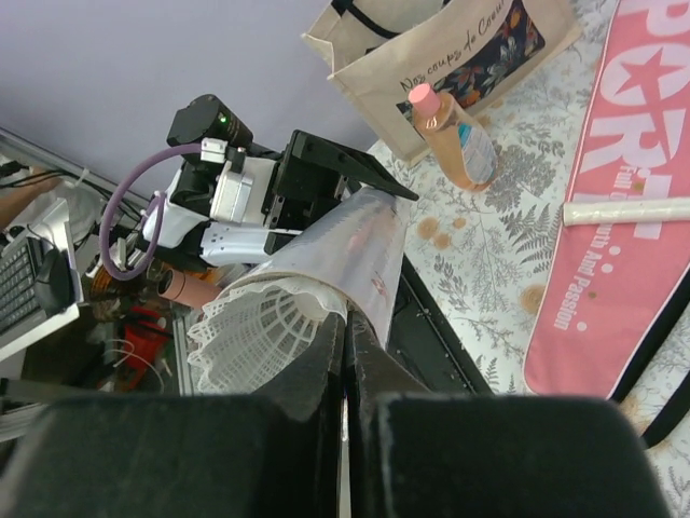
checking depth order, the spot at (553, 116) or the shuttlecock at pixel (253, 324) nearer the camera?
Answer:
The shuttlecock at pixel (253, 324).
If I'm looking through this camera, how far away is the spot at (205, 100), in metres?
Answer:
Approx. 0.396 metres.
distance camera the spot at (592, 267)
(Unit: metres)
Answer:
Approx. 0.503 metres.
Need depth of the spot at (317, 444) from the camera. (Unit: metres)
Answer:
Approx. 0.049 metres.
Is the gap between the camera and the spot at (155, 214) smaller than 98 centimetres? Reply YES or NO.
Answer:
YES.
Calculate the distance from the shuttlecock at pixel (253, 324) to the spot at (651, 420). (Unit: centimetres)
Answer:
Approx. 45.8 centimetres.
